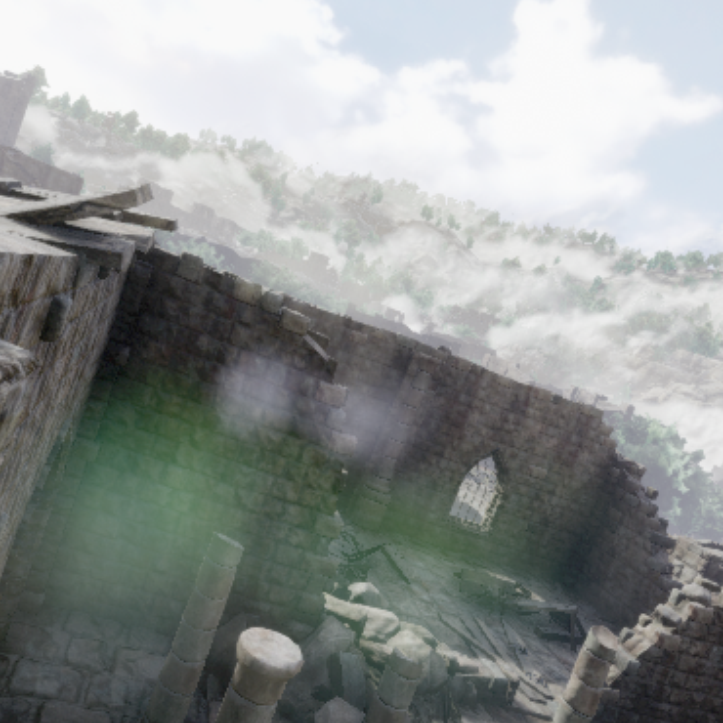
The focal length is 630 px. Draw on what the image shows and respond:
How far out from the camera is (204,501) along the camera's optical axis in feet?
39.0

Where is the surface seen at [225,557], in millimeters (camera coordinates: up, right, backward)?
(-2847, -1994, -9108)

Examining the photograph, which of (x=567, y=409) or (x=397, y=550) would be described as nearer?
(x=397, y=550)

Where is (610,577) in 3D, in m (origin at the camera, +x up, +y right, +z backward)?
(-7.98, 9.16, -24.30)

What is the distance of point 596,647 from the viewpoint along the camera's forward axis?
1131 centimetres

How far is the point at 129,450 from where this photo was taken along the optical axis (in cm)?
1142

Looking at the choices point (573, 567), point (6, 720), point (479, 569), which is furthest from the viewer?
point (573, 567)

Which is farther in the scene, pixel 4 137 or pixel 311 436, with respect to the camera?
pixel 4 137

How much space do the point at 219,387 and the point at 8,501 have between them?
17.9 ft

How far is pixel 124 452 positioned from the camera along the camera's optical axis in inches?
449

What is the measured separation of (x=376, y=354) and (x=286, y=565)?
1095 centimetres

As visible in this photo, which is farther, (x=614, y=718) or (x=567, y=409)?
(x=567, y=409)

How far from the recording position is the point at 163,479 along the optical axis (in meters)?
11.6

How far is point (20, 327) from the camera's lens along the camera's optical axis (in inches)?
157

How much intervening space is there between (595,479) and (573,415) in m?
2.93

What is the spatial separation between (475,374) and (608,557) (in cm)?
871

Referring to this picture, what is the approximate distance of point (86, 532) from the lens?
11413 millimetres

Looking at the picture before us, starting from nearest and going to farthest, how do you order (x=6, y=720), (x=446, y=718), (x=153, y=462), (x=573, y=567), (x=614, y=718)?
(x=6, y=720) → (x=153, y=462) → (x=446, y=718) → (x=614, y=718) → (x=573, y=567)

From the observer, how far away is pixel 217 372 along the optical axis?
11630mm

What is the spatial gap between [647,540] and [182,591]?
58.1 feet

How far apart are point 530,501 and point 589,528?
2.82m

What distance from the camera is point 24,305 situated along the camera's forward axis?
3.82 metres

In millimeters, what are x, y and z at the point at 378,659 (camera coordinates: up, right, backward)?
(-5944, 292, -12844)
